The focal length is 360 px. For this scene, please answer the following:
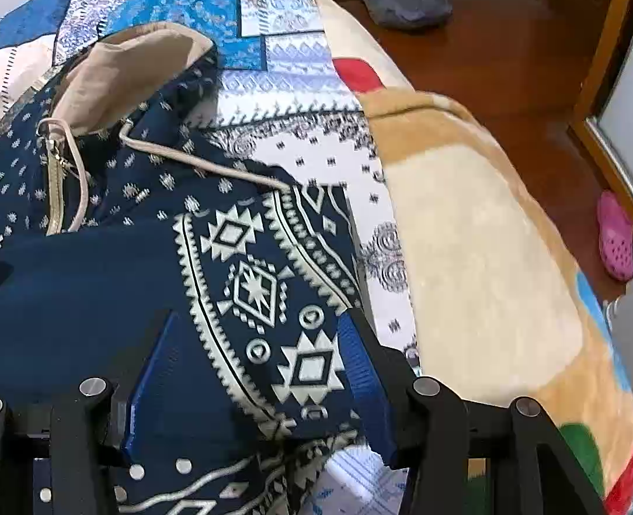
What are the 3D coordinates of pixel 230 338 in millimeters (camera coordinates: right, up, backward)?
(-43, -42, -177)

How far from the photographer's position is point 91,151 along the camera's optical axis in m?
0.24

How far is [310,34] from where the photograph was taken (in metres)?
0.42

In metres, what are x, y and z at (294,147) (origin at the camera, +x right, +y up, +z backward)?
(-0.016, 0.086, -0.272)

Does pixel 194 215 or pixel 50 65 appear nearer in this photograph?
pixel 194 215

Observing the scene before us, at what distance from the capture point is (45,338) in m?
0.18

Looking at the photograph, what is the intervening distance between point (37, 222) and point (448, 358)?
0.32 m

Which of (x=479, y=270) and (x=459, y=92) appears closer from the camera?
(x=479, y=270)

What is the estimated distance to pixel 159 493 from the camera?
14.0 cm

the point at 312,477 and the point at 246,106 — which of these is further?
the point at 246,106

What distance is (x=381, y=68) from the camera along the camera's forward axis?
420mm

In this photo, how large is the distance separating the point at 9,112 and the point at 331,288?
1.732 feet

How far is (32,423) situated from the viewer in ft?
0.19

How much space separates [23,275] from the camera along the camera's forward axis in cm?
20.2

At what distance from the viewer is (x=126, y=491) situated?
13.5 cm

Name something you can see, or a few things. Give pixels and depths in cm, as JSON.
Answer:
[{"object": "hoodie", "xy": [126, 221], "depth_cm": 23.1}, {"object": "plain navy sleeve", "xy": [45, 297], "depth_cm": 19.4}]

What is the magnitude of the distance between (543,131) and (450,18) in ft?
2.19

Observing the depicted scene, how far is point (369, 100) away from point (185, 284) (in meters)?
0.23
